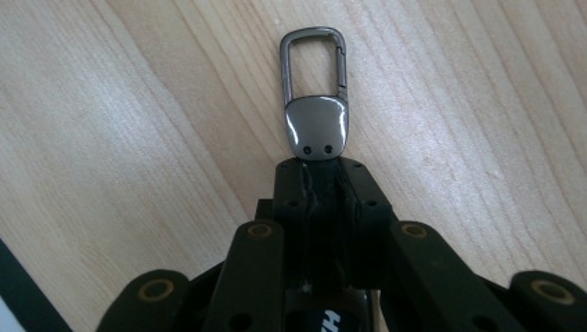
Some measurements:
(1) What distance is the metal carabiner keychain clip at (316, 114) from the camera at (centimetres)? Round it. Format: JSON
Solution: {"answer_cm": 8}
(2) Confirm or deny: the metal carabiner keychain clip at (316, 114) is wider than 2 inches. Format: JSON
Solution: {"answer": false}
